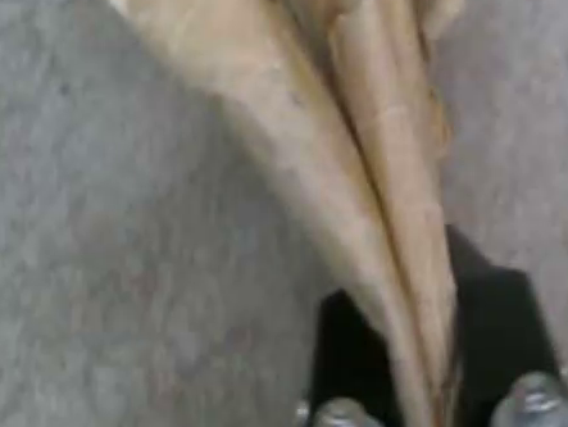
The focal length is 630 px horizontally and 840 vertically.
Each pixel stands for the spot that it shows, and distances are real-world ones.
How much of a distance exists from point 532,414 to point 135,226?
91 mm

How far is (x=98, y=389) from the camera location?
136mm

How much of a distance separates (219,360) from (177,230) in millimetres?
24

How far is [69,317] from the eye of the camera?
142mm

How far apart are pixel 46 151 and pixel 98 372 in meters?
0.042

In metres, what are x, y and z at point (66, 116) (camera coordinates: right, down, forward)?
(-0.050, -0.017, 0.156)

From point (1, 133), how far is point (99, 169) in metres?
0.025

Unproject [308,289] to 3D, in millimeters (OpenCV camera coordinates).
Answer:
(6, 12, 136)

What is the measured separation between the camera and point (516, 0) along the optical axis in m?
0.151

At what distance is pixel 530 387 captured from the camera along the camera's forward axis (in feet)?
0.297

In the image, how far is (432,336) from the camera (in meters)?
0.108

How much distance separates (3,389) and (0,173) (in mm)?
37

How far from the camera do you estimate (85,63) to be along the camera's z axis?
0.524ft

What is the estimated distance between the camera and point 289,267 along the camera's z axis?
138mm

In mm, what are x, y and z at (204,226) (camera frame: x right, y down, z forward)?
(-17, 2, 143)

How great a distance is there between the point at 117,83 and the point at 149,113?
10 millimetres

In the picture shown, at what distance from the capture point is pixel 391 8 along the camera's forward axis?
0.120m

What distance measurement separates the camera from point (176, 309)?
0.139 metres
